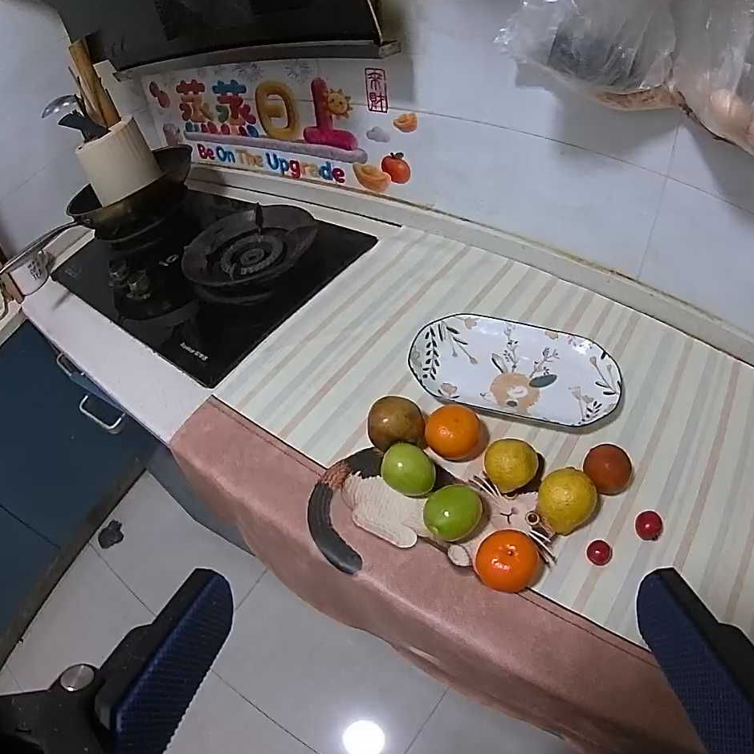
If the left half of the photo were blacked out, could you still see the orange at <507, 561>?
[A] yes
[B] no
A
If you cut the picture in two and binned the half without the floral plate at <494, 365>, which half, left or right, did you bin?
[A] right
[B] left
B
If you could just squeeze the floral plate at <494, 365> through an opening, would the orange at <507, 561> make it through that same opening?
[A] yes
[B] no
A
To centre the orange at <507, 561> in the photo, should the orange at <507, 561> be slid right or left, as seen from the camera?
[A] right
[B] left
B
Swinging the camera left or right would put the floral plate at <494, 365> closer to the centre of view. Which is it?
[A] right
[B] left
A
